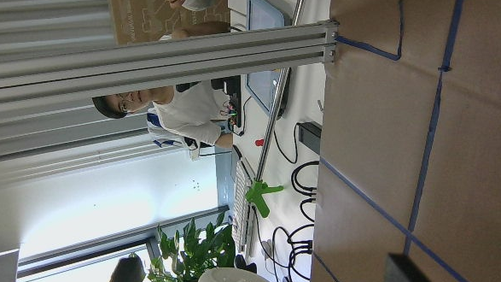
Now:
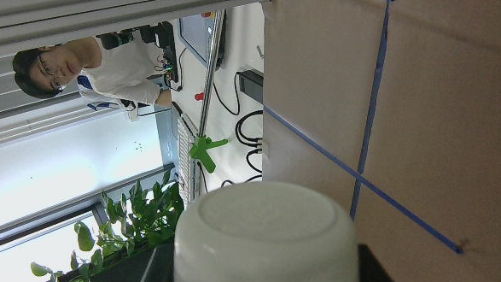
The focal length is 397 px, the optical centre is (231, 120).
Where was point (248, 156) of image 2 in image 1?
[302, 205]
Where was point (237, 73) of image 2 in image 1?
[297, 124]
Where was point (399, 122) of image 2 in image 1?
[449, 185]
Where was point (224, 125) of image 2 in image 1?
[280, 172]
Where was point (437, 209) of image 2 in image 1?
[486, 275]
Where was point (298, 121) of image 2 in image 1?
[352, 175]
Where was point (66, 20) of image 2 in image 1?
[155, 71]
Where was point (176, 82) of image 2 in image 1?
[238, 127]
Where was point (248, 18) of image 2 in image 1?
[311, 74]
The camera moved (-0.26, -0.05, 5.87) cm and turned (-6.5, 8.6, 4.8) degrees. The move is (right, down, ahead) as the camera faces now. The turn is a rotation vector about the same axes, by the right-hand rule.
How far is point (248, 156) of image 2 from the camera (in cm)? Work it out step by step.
Same point in image 1: (302, 205)
Lens distortion: small
With the camera's turn undone = (302, 205) rotated by (6.5, -8.6, -4.8) degrees = (246, 154)
Disparity in x = 246 - 248 = -2 px, too small to triangulate
Depth ≈ 90.9 cm
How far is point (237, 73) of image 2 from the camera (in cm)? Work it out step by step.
Same point in image 1: (297, 124)
Lens distortion: small
With the camera's turn undone = (297, 124) rotated by (6.5, -8.6, -4.8) degrees = (235, 76)
Disparity in y = 76 - 73 = 3 px, too small to triangulate
Depth ≈ 90.9 cm
